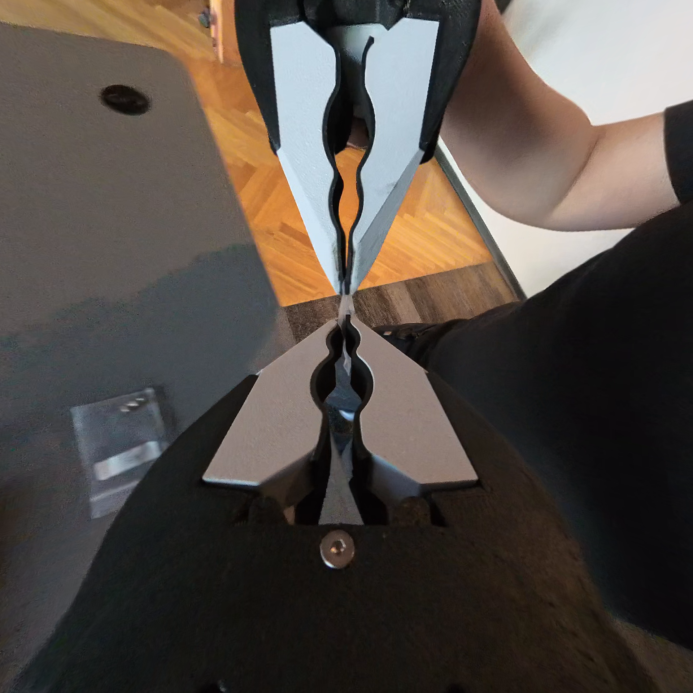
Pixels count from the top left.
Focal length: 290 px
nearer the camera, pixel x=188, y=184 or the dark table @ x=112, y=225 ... the dark table @ x=112, y=225
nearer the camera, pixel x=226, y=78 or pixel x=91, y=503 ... pixel x=91, y=503
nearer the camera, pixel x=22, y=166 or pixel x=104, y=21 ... pixel x=22, y=166
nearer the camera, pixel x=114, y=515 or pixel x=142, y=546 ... pixel x=142, y=546
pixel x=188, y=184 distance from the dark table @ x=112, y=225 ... 2.8 inches
